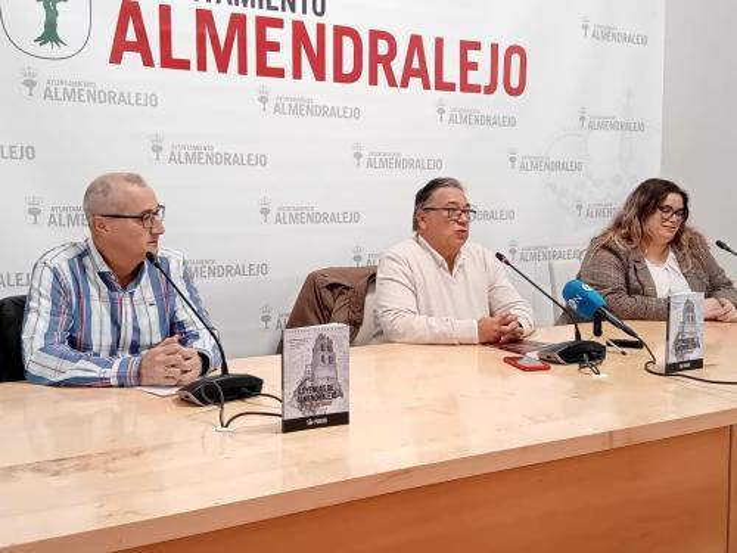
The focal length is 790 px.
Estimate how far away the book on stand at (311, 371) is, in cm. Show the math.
Opposite edges: (315, 325), (315, 428)
Actual size across the line of sight ≈ 19.0 cm
Size in pixels = 428 − 325 = 103 px
Depth = focal length × actual size ÷ size in pixels = 790 × 19.0 ÷ 103 = 145.7 cm
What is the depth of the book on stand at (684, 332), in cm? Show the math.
Opposite edges: (684, 292), (684, 371)
Actual size across the line of sight ≈ 19.3 cm
Size in pixels = 371 − 292 = 79 px
Depth = focal length × actual size ÷ size in pixels = 790 × 19.3 ÷ 79 = 193.0 cm
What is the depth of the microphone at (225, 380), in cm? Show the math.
Opposite edges: (146, 256), (261, 390)
Actual size across the line of sight ≈ 37.2 cm
Size in pixels = √((261 − 146)² + (390 − 256)²) = 177 px
Depth = focal length × actual size ÷ size in pixels = 790 × 37.2 ÷ 177 = 166.0 cm
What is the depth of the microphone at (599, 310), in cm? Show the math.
Opposite edges: (565, 283), (640, 341)
Actual size across the line of sight ≈ 25.4 cm
Size in pixels = √((640 − 565)² + (341 − 283)²) = 95 px
Depth = focal length × actual size ÷ size in pixels = 790 × 25.4 ÷ 95 = 211.2 cm
